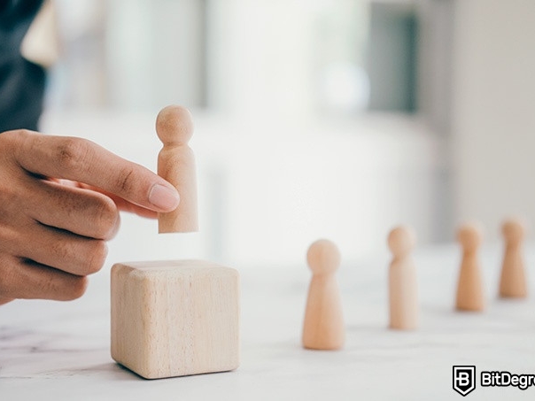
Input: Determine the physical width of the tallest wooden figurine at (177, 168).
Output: Around 1.8 centimetres
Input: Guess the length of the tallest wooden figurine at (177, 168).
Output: Around 6.2 centimetres
